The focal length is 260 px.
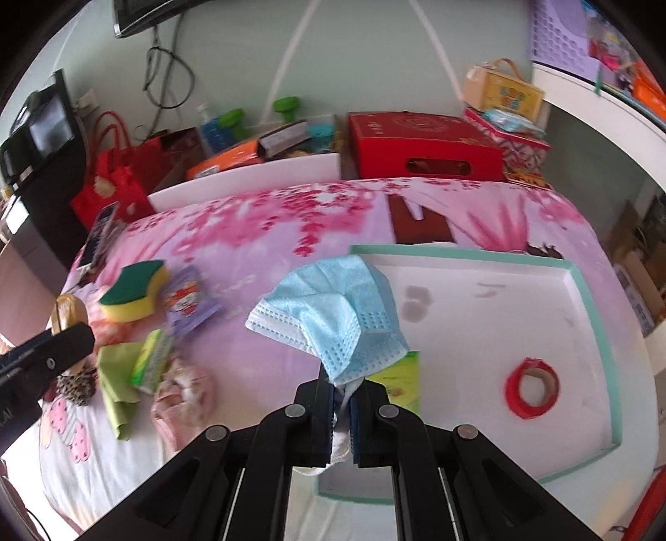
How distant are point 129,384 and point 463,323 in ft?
1.112

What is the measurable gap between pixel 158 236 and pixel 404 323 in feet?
1.358

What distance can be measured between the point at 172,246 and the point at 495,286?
44.6 cm

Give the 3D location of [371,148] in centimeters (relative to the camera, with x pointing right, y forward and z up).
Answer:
(6.4, 42.4, 27.3)

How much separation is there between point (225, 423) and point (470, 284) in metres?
0.277

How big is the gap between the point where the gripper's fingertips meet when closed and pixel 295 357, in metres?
0.103

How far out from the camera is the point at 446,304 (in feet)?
0.785

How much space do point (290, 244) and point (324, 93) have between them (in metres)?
0.513

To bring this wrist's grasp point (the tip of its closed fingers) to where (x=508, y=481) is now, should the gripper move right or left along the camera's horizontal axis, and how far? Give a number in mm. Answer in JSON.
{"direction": "right", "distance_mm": 43}

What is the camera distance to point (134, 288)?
225mm

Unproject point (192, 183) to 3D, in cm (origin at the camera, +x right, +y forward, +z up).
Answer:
(-27.9, 40.2, 21.3)

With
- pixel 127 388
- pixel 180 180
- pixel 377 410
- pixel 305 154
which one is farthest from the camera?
pixel 180 180

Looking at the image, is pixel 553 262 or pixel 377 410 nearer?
pixel 377 410

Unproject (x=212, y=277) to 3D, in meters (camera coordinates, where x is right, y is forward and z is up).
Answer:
(-0.154, 0.290, 0.020)

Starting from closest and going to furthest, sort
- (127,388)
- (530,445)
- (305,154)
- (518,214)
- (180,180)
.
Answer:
(530,445), (127,388), (518,214), (305,154), (180,180)

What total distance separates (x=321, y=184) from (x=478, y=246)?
0.264m

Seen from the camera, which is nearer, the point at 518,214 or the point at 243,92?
the point at 518,214

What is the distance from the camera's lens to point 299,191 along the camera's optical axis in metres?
0.387

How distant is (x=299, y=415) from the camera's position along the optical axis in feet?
0.244

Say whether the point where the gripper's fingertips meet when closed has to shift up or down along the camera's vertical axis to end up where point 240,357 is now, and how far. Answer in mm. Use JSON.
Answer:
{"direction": "down", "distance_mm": 23}

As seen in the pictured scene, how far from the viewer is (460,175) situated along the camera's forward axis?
17.74 inches

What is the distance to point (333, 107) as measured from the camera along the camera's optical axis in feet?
1.834

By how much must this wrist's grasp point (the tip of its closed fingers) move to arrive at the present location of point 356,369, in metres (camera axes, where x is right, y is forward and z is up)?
(0.006, -0.042, 0.010)

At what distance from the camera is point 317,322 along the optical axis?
0.321ft

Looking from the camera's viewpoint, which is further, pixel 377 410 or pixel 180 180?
pixel 180 180

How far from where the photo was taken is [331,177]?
0.418m

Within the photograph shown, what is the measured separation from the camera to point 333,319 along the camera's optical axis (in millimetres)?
96
